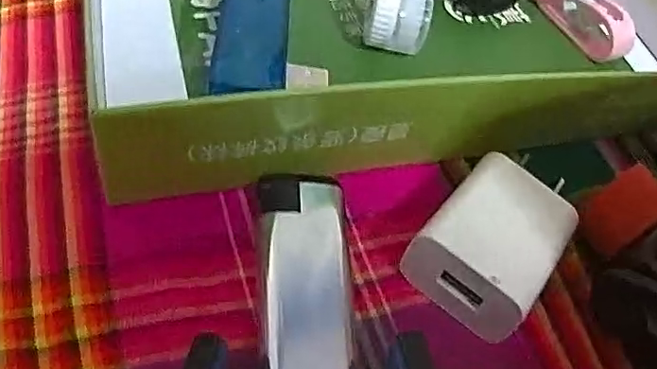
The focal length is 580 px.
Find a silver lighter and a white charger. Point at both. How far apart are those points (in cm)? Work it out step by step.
Silver lighter: pixel (301, 233), depth ≈ 14.0 cm
White charger: pixel (484, 258), depth ≈ 13.0 cm
Gap in the image plane ≈ 4.3 cm
Depth gap = 14.0 - 13.0 = 1.0 cm
Straight-line distance = √(gap in the image plane² + depth gap²) = √(4.3² + 1.0²) = 4.4 cm
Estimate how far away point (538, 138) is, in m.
0.177
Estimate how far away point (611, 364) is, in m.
0.141
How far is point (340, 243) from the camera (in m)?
0.141
